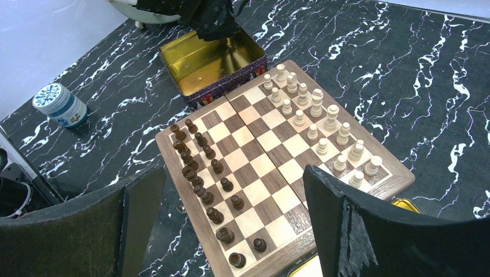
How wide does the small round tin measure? 65 millimeters.
